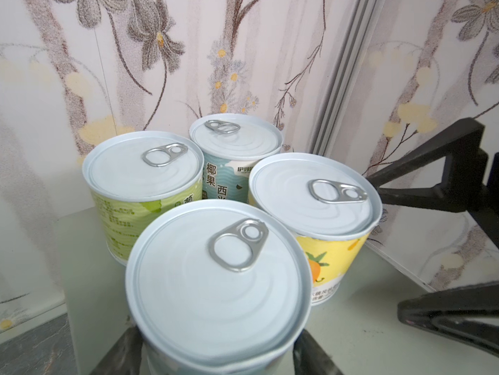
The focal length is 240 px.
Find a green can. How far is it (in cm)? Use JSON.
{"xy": [141, 170], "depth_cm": 14.9}
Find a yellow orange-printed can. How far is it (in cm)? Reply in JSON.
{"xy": [305, 188], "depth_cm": 14.4}
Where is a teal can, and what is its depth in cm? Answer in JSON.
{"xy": [236, 139], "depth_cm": 18.7}
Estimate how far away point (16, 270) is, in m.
0.44
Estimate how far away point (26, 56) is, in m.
0.31
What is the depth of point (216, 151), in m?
0.17
